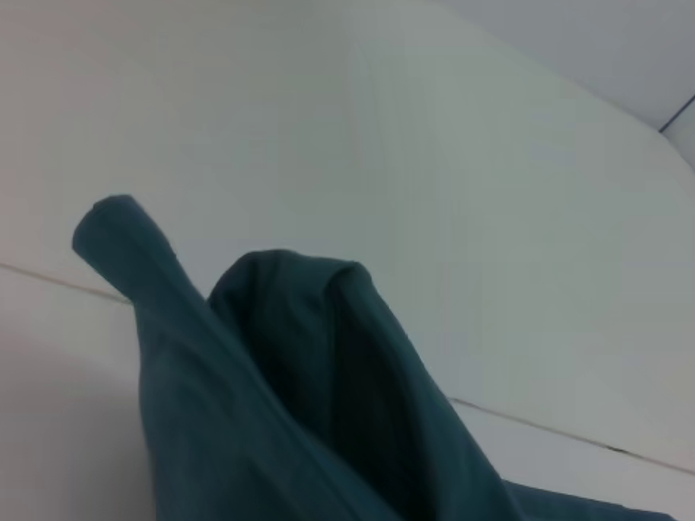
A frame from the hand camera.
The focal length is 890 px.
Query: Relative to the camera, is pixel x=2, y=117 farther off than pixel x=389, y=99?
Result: no
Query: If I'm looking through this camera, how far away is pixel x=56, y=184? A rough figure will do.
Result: 349 millimetres
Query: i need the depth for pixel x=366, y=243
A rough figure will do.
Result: 466 millimetres
